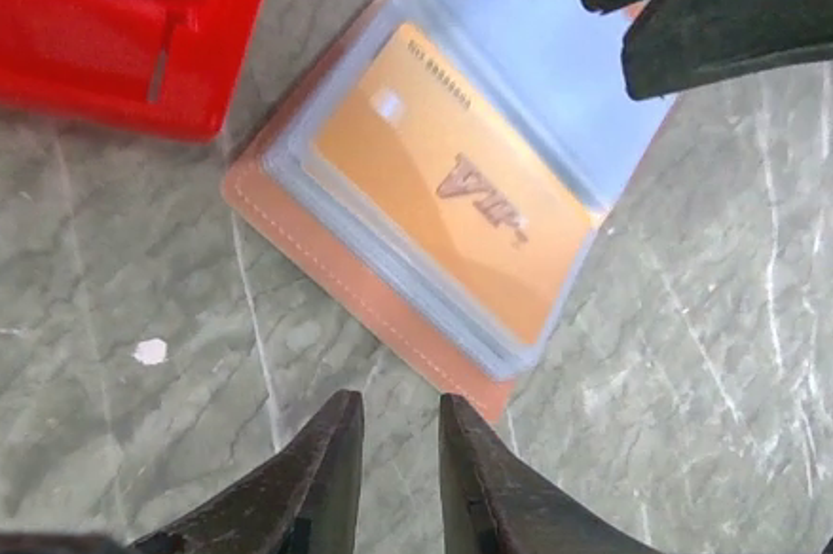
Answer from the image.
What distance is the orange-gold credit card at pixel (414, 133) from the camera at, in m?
Approximately 0.204 meters.
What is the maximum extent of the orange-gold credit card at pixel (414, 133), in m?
Around 0.086 meters, longest side.
